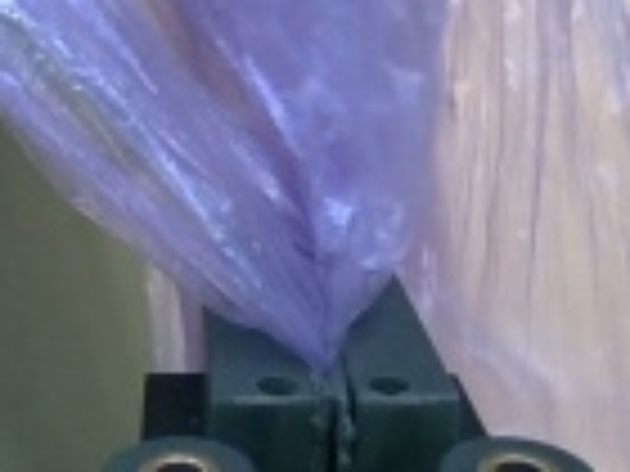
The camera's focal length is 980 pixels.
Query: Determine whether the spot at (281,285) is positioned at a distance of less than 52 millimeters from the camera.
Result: No
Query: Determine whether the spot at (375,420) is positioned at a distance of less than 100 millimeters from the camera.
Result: Yes
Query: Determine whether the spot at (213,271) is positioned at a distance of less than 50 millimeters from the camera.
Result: No
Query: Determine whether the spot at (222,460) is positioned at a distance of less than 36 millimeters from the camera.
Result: No
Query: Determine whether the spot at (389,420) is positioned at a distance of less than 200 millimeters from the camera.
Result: Yes
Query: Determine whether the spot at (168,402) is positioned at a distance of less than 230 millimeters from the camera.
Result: Yes
